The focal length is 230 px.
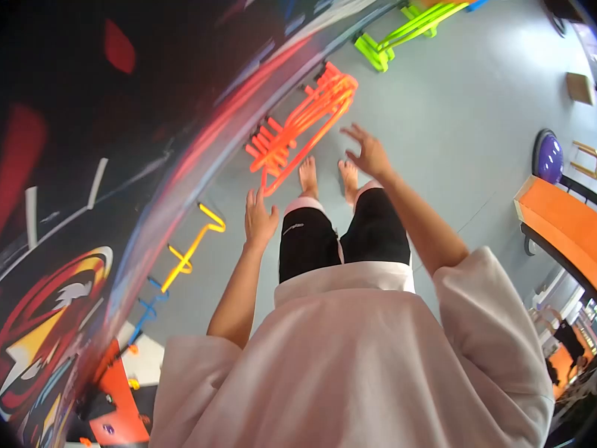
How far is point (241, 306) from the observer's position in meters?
0.41

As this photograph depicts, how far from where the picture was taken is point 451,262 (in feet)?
0.93

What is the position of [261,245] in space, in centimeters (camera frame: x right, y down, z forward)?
(-8.2, 4.8, 50.2)

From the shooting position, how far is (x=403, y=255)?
51.8 centimetres

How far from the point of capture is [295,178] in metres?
1.22

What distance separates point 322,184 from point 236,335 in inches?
37.30

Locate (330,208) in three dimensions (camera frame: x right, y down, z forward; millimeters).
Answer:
(169, -79, 1205)

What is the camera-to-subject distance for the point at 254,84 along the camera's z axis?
0.47 meters

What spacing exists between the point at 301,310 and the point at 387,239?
0.31 metres

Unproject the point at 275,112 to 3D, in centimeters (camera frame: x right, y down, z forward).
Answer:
(-11.3, -55.0, 103.5)

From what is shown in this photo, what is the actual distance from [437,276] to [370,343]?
0.492ft

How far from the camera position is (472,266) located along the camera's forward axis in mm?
249

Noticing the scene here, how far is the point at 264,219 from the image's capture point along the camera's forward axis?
538mm

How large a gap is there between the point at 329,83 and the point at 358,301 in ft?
3.02

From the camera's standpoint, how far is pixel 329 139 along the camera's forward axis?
1161mm

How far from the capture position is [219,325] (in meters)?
0.36
